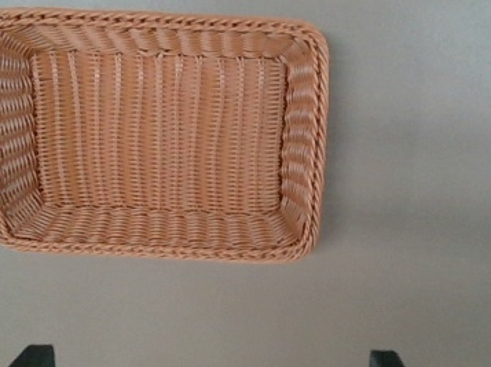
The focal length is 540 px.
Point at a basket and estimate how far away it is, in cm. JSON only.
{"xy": [142, 134], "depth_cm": 58.8}
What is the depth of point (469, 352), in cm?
64.7
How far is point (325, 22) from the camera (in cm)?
56.3
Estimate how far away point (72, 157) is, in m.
0.593
